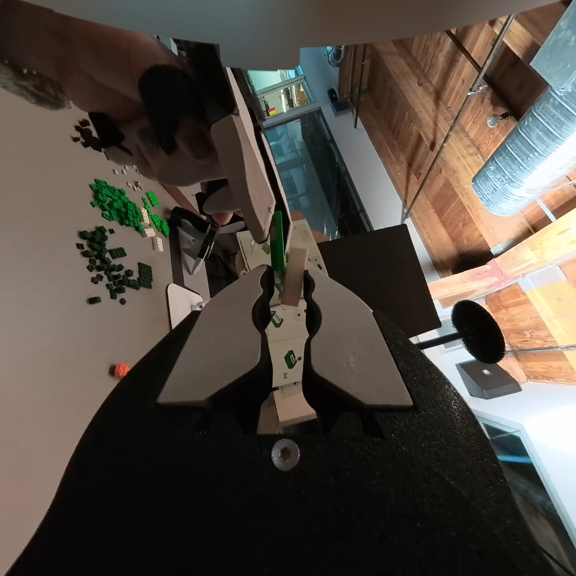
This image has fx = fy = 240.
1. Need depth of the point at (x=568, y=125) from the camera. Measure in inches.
52.2 in
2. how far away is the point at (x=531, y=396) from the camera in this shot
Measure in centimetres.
269.4 cm
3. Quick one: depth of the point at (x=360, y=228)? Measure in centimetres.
445.5 cm
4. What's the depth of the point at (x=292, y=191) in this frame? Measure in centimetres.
499.6 cm
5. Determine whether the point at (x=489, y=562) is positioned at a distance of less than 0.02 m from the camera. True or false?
false
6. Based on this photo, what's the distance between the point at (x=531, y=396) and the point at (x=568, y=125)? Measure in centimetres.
277.2 cm
